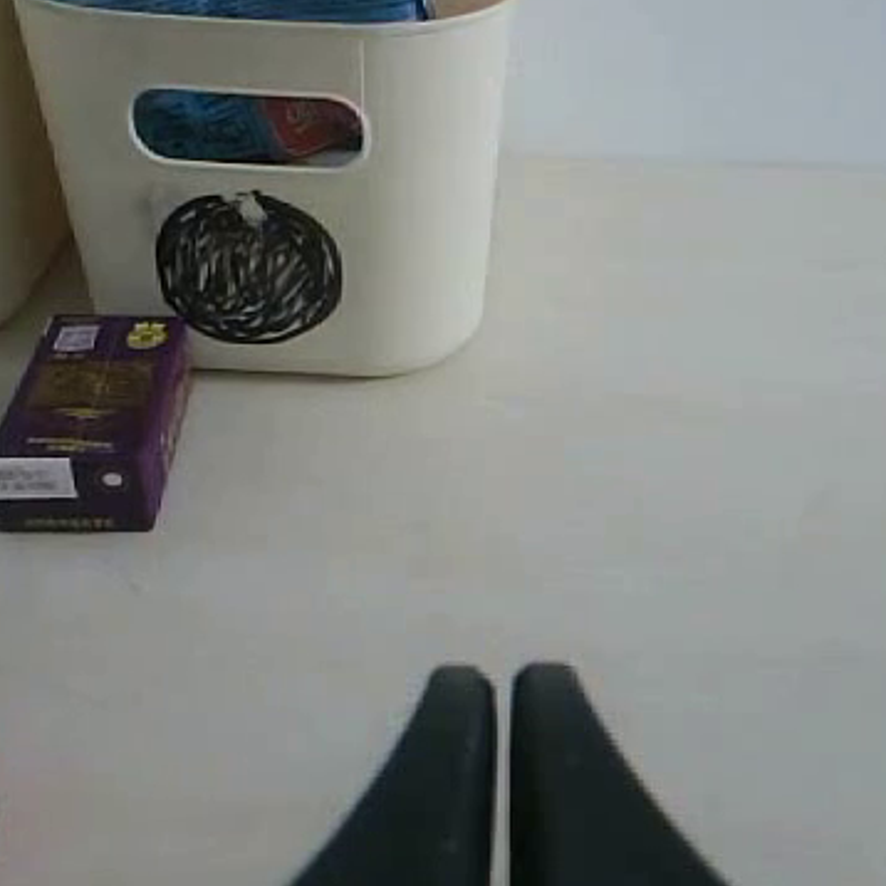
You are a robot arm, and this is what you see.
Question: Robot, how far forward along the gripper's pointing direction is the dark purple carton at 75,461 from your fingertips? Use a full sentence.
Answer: The axial distance from the jaws to the dark purple carton at 75,461 is 25cm.

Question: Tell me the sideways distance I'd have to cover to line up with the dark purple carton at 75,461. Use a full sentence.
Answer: Measured left/right from the fingertips, the dark purple carton at 75,461 sits 14cm to the left.

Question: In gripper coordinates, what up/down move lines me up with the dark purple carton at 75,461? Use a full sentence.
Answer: For the arm to point straight at the dark purple carton at 75,461, its up/down shift in the end effector's frame is 7cm down.

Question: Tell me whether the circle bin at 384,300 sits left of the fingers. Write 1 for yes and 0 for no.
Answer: 1

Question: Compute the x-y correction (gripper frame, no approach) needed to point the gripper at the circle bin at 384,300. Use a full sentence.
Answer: In the end effector's frame, pointing the fingers straight at the circle bin at 384,300 calls for a shift of 5cm to the left and 4cm down.

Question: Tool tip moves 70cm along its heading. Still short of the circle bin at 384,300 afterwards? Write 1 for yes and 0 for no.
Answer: 0

